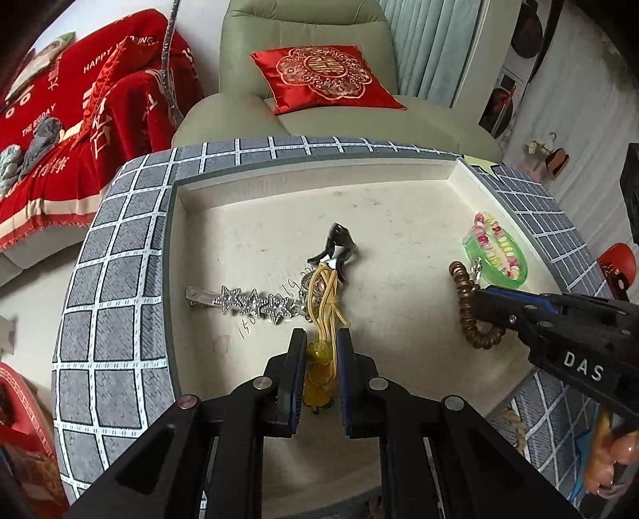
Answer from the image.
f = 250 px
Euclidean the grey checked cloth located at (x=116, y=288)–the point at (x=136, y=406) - 84 millimeters
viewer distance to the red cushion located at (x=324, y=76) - 563 millimeters
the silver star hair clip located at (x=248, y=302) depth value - 135 millimeters
